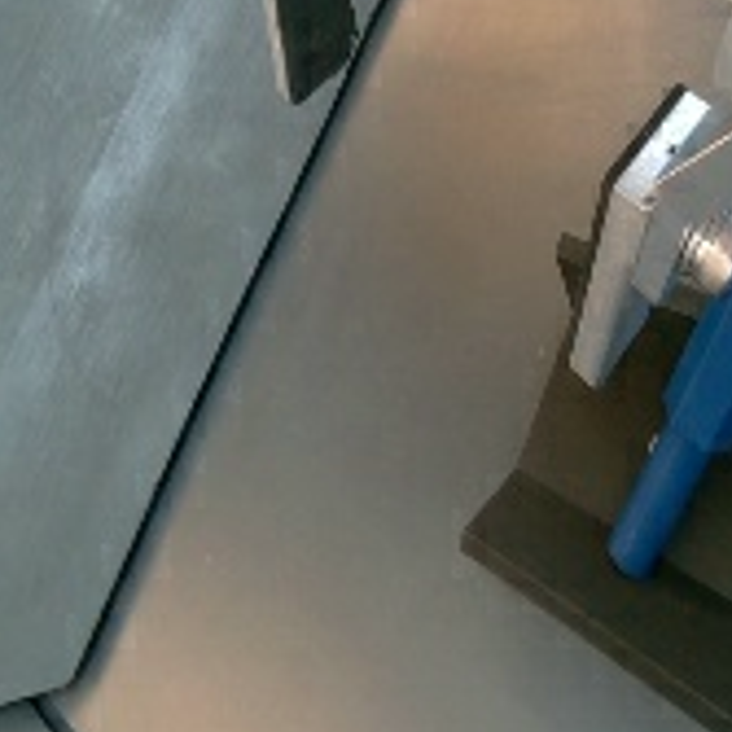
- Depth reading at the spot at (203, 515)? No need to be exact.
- 320 mm
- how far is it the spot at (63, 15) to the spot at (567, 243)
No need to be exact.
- 238 mm
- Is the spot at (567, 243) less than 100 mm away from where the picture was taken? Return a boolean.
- False
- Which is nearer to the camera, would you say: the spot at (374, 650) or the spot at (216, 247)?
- The spot at (374, 650)
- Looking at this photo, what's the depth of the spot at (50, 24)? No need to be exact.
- 310 mm
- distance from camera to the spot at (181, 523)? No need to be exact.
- 325 mm
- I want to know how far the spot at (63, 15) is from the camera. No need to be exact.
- 311 mm
